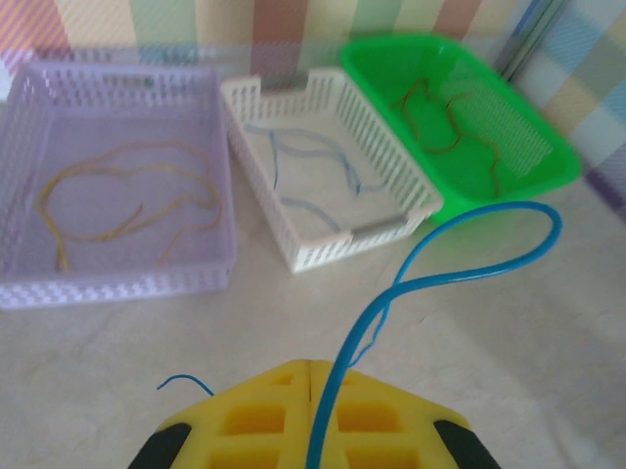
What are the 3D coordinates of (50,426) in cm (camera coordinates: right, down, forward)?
(-23.9, 17.7, 35.3)

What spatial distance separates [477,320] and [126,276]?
42.1cm

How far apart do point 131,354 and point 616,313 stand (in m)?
0.64

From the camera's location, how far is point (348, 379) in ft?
0.26

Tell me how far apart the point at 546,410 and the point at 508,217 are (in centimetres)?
29.2

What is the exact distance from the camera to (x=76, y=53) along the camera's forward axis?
545 millimetres

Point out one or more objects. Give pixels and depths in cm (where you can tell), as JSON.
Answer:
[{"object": "purple basket", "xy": [117, 283], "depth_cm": 39.0}, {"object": "blue wire", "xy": [325, 405]}]

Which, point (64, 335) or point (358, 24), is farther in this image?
point (358, 24)

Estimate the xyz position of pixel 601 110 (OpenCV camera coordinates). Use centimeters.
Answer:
(56.2, -23.9, 72.7)

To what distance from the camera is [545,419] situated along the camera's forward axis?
0.44 metres

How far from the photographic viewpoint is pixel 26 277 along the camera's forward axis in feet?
1.13

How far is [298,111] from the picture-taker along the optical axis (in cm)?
63.6

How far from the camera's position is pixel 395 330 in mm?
469

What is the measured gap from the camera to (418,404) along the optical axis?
69 millimetres

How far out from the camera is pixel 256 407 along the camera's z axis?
0.07m

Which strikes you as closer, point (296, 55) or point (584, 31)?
point (296, 55)

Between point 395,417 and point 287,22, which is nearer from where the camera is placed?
point 395,417

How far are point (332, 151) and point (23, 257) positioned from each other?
0.44m
